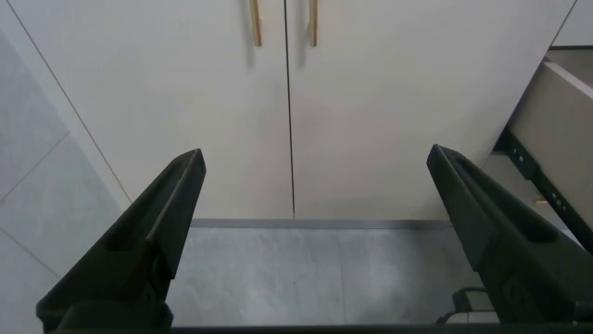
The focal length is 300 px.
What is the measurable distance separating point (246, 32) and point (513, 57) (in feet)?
1.331

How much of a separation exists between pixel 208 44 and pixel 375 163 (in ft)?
1.233

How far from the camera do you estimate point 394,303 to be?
692 millimetres

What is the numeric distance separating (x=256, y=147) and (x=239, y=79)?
0.464 feet

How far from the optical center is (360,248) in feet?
2.619

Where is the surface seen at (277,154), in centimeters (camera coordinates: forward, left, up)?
(59.3, 3.2, 2.8)

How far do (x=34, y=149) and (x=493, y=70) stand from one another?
2.527 ft

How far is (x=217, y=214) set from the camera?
0.734 m

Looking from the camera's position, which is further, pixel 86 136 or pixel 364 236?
pixel 364 236

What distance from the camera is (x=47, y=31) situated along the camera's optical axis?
1.446ft

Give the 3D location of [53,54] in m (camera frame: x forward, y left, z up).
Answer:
(0.465, 0.377, 0.178)

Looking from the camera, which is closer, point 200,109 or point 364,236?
point 200,109

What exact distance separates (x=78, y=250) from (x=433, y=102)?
2.435 feet

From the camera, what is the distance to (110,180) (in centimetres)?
65.9

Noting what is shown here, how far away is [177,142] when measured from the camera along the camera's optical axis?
57.9 cm

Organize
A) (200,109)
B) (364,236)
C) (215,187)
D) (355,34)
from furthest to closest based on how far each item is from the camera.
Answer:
(364,236) > (215,187) > (200,109) > (355,34)

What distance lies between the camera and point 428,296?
0.704 m

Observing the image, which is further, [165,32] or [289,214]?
[289,214]

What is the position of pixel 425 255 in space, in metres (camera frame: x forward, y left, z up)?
(0.779, -0.346, -0.229)

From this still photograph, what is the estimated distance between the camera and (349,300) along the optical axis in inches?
27.58

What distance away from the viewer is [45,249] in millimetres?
537

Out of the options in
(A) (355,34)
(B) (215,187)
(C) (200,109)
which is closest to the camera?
(A) (355,34)

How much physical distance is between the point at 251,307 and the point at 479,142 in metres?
0.597
